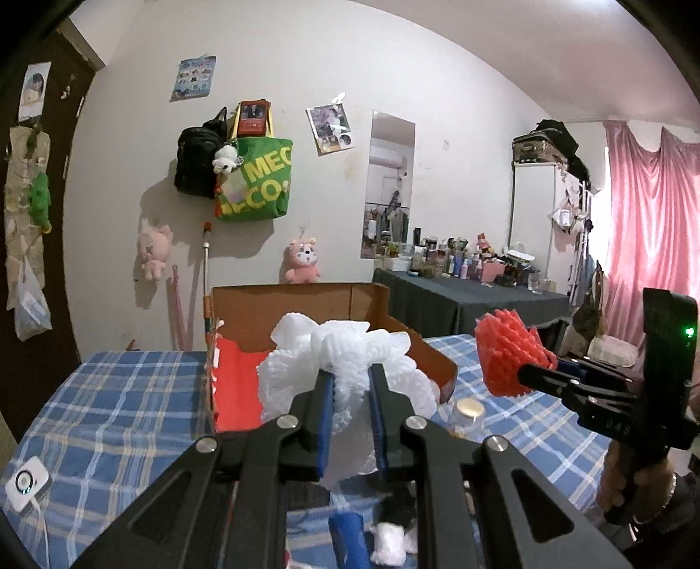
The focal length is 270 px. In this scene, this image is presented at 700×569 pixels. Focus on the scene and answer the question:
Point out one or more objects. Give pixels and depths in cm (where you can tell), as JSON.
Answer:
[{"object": "open cardboard box", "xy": [297, 307]}, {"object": "red pouf", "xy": [509, 356], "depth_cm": 18.1}, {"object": "gold-lidded jar", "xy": [469, 409], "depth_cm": 27.3}, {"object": "white mesh bath pouf", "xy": [341, 363]}]

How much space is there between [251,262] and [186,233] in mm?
374

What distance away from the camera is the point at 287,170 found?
3.409 ft

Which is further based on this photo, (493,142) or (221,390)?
(493,142)

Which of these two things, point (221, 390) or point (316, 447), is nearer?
point (316, 447)

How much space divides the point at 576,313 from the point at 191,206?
2744 millimetres

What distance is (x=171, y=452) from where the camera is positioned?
234 millimetres

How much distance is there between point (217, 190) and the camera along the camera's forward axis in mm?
952

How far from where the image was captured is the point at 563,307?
4.417 feet

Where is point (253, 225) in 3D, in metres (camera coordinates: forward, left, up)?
(1.221, 0.475, 0.384)

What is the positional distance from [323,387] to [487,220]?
82.15 inches

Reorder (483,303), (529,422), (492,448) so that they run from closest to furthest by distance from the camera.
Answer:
(492,448)
(529,422)
(483,303)

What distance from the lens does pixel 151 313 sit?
1.12 meters

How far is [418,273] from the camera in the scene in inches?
55.39

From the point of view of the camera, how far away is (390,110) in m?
1.28

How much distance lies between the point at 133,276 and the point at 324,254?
1.05 meters

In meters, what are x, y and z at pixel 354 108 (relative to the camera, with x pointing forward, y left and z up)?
(1.206, -0.020, 1.087)

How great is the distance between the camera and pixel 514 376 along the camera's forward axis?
177 mm
